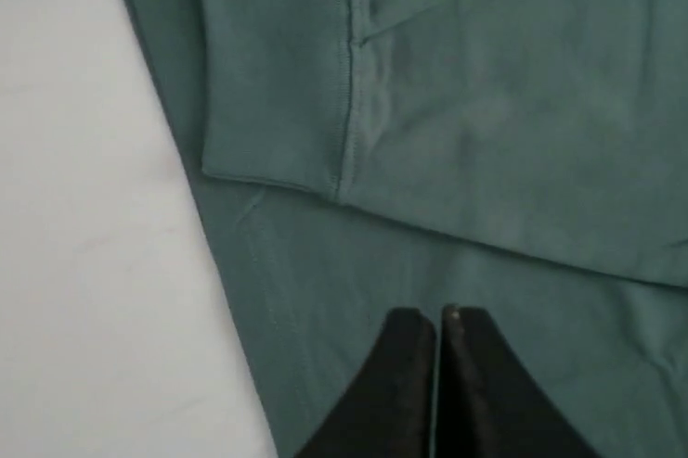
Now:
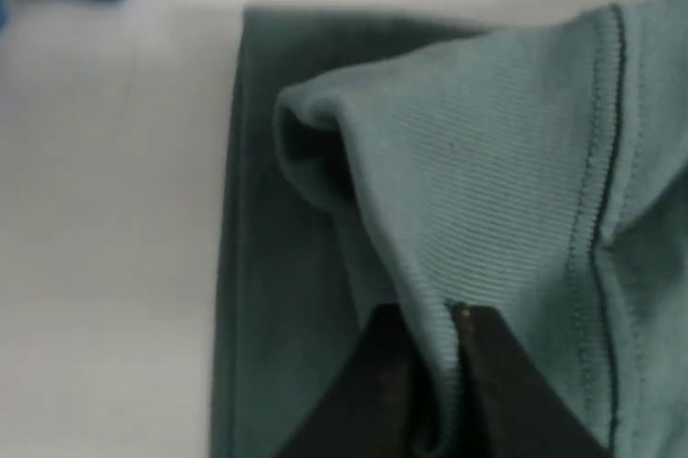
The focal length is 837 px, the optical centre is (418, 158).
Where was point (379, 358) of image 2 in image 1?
on the gripper
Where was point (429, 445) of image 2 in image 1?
on the gripper
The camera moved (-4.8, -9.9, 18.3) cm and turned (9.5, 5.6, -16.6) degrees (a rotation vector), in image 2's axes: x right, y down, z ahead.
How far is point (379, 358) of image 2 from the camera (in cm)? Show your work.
Match in image 1: it moves with the camera, so can't triangulate
Depth by eye ≈ 9.8 cm
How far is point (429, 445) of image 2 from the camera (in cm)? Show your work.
Match in image 1: it moves with the camera, so can't triangulate
Depth by eye ≈ 9.4 cm
